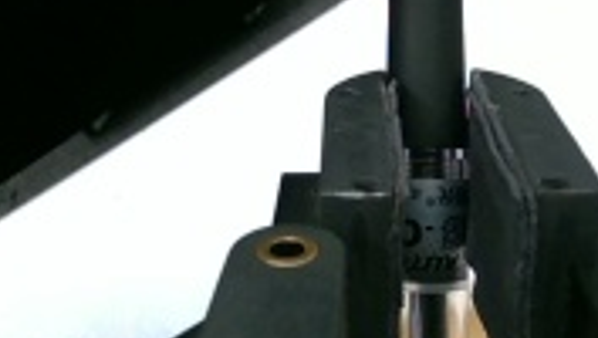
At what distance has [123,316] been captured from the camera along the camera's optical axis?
0.955 feet

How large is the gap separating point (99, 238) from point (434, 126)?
26.0cm

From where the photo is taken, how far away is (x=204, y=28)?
1.21m

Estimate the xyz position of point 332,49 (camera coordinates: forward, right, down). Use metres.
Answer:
(0.377, 0.018, -0.062)

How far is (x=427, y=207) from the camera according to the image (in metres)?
0.09

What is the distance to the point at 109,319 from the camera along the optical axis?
0.958 feet

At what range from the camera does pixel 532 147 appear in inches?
2.96

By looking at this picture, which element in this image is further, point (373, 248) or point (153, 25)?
point (153, 25)

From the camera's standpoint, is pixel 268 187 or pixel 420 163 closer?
pixel 420 163

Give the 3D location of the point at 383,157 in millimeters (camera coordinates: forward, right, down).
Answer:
(77, 9, -1)

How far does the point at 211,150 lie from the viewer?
1.138ft

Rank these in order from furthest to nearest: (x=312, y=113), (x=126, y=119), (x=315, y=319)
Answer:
1. (x=126, y=119)
2. (x=312, y=113)
3. (x=315, y=319)

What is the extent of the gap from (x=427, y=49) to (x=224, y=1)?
1.15 m

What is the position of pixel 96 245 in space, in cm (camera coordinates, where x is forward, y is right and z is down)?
(32.4, -8.5, 3.1)

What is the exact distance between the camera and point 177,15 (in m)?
1.16

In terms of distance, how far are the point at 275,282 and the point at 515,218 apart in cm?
2.5

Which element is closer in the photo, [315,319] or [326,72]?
[315,319]

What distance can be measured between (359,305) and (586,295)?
2.2cm

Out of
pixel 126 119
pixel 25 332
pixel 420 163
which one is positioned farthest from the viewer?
pixel 126 119

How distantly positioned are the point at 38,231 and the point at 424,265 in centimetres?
28.4

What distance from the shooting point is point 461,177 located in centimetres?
8.9

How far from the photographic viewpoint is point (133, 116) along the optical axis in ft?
4.83

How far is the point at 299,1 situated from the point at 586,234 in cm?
156.8
